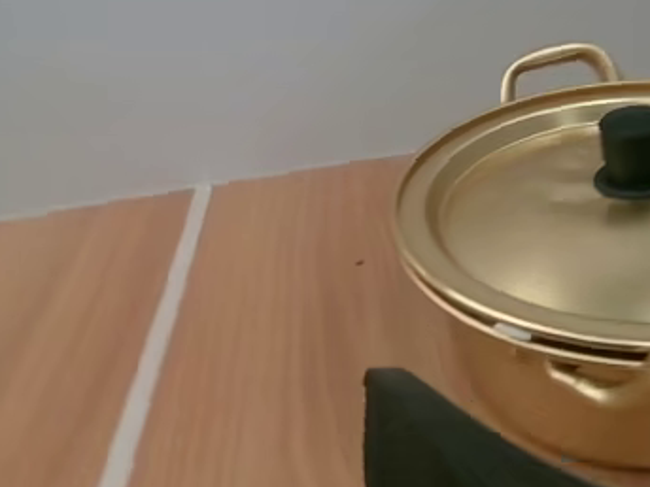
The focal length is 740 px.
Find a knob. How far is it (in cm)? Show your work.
Position in the image: (637, 151)
Edges: (638, 104), (638, 201)
Size in pixels = 201 − 104 = 97 px
Real size ≈ 3.3 cm
Depth = focal length × real size / size in pixels = 740 × 3.3 / 97 = 25.2 cm
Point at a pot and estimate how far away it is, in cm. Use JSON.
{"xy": [645, 403], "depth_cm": 20.1}
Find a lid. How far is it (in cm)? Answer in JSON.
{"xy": [569, 223], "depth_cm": 25.1}
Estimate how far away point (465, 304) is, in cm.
23.5
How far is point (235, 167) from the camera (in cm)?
50.6
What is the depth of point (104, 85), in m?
0.481
